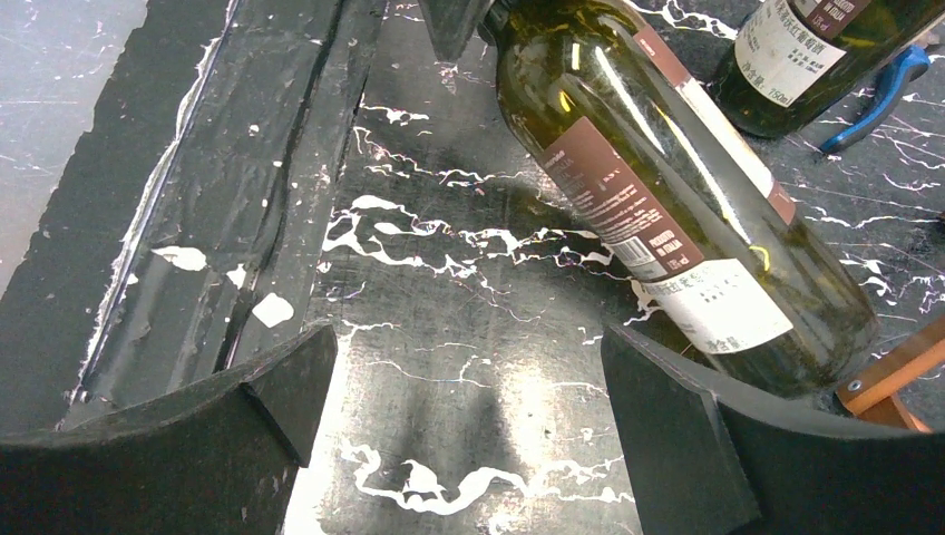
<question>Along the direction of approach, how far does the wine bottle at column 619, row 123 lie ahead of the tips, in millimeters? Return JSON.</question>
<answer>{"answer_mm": 87}</answer>
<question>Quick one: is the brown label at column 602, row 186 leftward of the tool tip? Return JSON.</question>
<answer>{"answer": false}</answer>
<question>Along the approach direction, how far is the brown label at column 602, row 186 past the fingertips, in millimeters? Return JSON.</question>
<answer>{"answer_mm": 77}</answer>
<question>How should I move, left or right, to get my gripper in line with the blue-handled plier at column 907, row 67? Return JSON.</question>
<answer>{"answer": "right"}</answer>
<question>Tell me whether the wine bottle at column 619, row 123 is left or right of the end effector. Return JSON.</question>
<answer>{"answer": "right"}</answer>
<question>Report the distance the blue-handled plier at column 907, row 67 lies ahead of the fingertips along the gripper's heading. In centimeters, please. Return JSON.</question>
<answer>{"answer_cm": 24.0}</answer>
